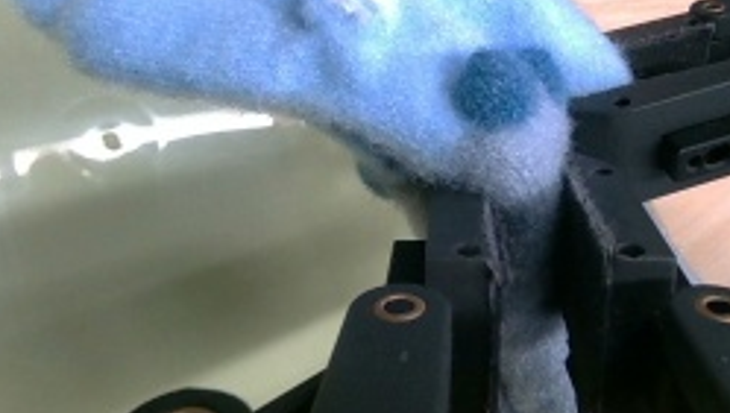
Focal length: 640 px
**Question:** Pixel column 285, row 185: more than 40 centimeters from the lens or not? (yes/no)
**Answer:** no

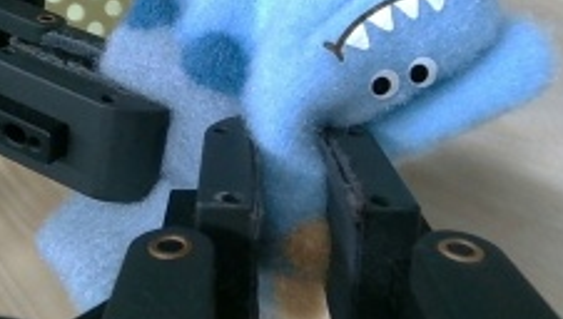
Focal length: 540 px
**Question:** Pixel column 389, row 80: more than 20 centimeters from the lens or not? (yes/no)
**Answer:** no

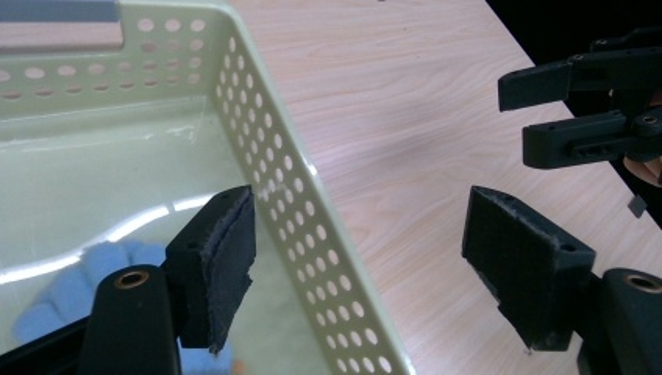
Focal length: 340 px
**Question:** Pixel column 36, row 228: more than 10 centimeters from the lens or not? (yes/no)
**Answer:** yes

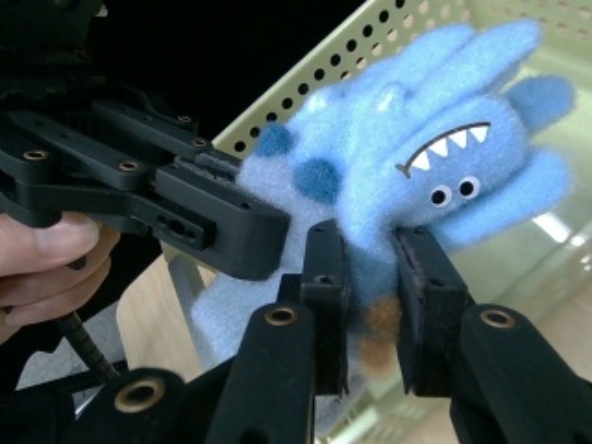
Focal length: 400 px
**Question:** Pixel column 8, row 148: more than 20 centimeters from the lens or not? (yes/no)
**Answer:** no

